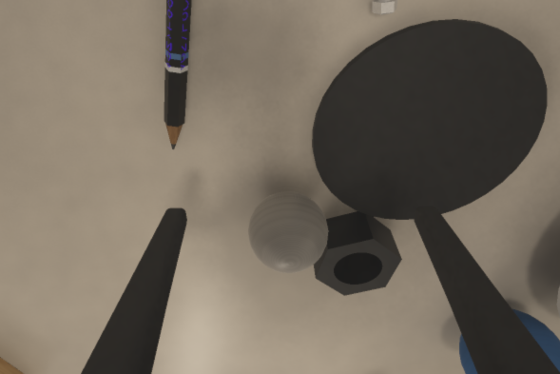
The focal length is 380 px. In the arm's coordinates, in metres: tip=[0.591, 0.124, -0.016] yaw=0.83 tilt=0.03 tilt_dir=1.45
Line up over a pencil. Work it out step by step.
Pencil: pixel (178, 21)
Where the gripper would land: (291, 143)
Gap right in the image ≈ -0.042 m
Gap up in the image ≈ 0.058 m
Image right, in the arm's axes = (cos(yaw), sin(yaw)) = (cos(0.83), sin(0.83)) = (0.675, 0.738)
Image up, in the arm's axes = (-sin(yaw), cos(yaw)) = (-0.738, 0.675)
Move = gap right × image right + gap up × image up = -0.042 × (0.675, 0.738) + 0.058 × (-0.738, 0.675) = (-0.071, 0.008) m
Target = tip + move = (0.591, 0.124) + (-0.071, 0.008) = (0.520, 0.132) m
Distance to move = √((-0.071)² + 0.008²) = 0.071 m
Already lined up (within 0.02 m)? 0.071 ≥ 0.02, so no
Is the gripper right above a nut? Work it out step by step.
Nut: pixel (360, 265)
Where the gripper would land: (291, 143)
Gap right in the image ≈ 0.039 m
Gap up in the image ≈ -0.075 m
Image right, in the arm's axes = (cos(yaw), sin(yaw)) = (cos(0.83), sin(0.83)) = (0.675, 0.738)
Image up, in the arm's axes = (-sin(yaw), cos(yaw)) = (-0.738, 0.675)
Move = gap right × image right + gap up × image up = 0.039 × (0.675, 0.738) + (-0.075) × (-0.738, 0.675) = (0.082, -0.022) m
Target = tip + move = (0.591, 0.124) + (0.082, -0.022) = (0.673, 0.102) m
Distance to move = √(0.082² + (-0.022)²) = 0.085 m
Lined up (within 0.02 m)? 0.085 ≥ 0.02, so no
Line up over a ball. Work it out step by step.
Ball: pixel (288, 232)
Where the gripper would land: (291, 143)
Gap right in the image ≈ -0.003 m
Gap up in the image ≈ -0.025 m
Image right, in the arm's axes = (cos(yaw), sin(yaw)) = (cos(0.83), sin(0.83)) = (0.675, 0.738)
Image up, in the arm's axes = (-sin(yaw), cos(yaw)) = (-0.738, 0.675)
Move = gap right × image right + gap up × image up = -0.003 × (0.675, 0.738) + (-0.025) × (-0.738, 0.675) = (0.016, -0.019) m
Target = tip + move = (0.591, 0.124) + (0.016, -0.019) = (0.607, 0.105) m
Distance to move = √(0.016² + (-0.019)²) = 0.025 m
Already lined up (within 0.02 m)? 0.025 ≥ 0.02, so no
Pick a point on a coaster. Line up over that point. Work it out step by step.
Coaster: pixel (429, 118)
Where the gripper would land: (291, 143)
Gap right in the image ≈ 0.059 m
Gap up in the image ≈ 0.014 m
Image right, in the arm's axes = (cos(yaw), sin(yaw)) = (cos(0.83), sin(0.83)) = (0.675, 0.738)
Image up, in the arm's axes = (-sin(yaw), cos(yaw)) = (-0.738, 0.675)
Move = gap right × image right + gap up × image up = 0.059 × (0.675, 0.738) + 0.014 × (-0.738, 0.675) = (0.029, 0.053) m
Target = tip + move = (0.591, 0.124) + (0.029, 0.053) = (0.620, 0.177) m
Distance to move = √(0.029² + 0.053²) = 0.060 m
Already lined up (within 0.02 m)? 0.060 ≥ 0.02, so no
